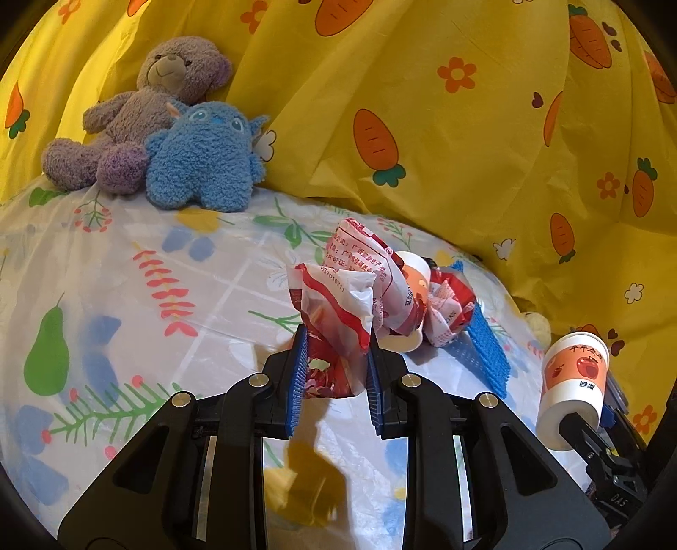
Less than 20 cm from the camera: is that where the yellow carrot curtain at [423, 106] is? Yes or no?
no
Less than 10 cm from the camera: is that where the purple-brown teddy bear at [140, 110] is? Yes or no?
no
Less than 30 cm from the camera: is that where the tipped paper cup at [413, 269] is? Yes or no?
yes
